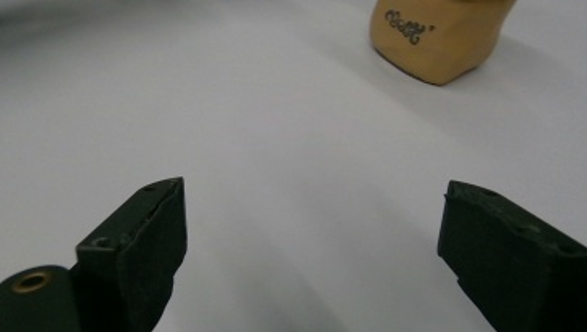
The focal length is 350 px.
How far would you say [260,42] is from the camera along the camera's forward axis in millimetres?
276

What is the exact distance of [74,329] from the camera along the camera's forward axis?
1.92 inches

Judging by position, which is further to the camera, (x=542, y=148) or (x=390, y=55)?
(x=390, y=55)

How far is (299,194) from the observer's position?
7.08 inches

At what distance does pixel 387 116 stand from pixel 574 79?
137 mm

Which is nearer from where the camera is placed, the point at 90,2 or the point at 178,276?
the point at 178,276

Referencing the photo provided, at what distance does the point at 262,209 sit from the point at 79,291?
114mm

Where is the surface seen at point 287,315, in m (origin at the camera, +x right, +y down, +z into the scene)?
(-0.002, 0.061, 0.141)

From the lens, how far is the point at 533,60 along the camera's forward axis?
0.258 meters

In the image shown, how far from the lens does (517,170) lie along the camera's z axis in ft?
0.621

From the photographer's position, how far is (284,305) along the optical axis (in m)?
0.143

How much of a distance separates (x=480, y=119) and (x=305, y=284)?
0.149 metres

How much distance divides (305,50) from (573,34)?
0.209 metres

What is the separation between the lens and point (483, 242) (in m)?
0.083

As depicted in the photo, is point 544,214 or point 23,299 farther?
point 544,214

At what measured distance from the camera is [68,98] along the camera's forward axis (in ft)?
0.776

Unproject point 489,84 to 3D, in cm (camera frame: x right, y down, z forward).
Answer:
(13.1, -5.5, 23.9)

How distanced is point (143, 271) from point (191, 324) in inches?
3.16

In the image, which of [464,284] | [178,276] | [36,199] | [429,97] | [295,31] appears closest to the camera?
[464,284]

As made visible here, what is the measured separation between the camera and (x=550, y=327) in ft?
0.225

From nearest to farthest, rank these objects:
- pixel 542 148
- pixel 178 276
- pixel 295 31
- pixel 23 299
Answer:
pixel 23 299, pixel 178 276, pixel 542 148, pixel 295 31

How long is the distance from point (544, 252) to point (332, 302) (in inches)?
3.65

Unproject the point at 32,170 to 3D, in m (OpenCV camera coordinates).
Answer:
(-0.151, 0.003, 0.194)
